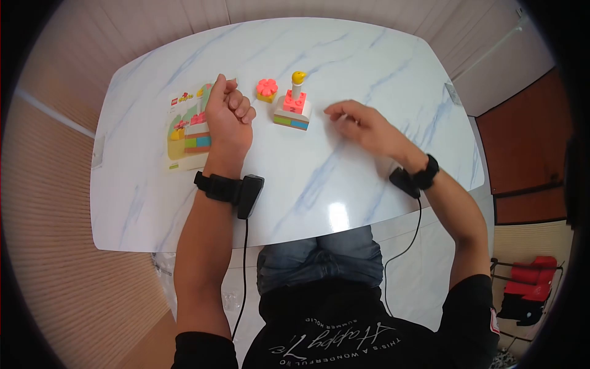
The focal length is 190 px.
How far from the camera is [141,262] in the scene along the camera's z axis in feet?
2.48

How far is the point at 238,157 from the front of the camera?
27.9 cm

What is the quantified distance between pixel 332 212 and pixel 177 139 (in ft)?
1.11

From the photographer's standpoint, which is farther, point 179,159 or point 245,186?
point 179,159

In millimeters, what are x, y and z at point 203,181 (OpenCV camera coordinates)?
(-130, -1, 263)

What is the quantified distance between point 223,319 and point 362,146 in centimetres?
34.2

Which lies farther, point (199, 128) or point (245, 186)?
point (199, 128)

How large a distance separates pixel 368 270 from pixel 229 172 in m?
0.39

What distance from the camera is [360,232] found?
0.42m

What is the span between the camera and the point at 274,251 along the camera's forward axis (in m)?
0.44

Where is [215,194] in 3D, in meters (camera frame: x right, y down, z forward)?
(-0.109, 0.018, 0.261)

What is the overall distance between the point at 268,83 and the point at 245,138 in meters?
0.13

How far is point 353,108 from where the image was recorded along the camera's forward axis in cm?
28.6

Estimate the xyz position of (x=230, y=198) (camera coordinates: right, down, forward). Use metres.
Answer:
(-0.090, 0.025, 0.275)

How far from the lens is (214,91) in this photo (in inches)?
9.30

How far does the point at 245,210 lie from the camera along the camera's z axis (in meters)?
0.29

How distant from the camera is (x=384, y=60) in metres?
0.39

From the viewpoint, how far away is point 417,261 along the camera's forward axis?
40.31 inches

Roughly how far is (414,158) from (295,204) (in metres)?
0.21

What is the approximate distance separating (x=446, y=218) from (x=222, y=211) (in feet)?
1.23
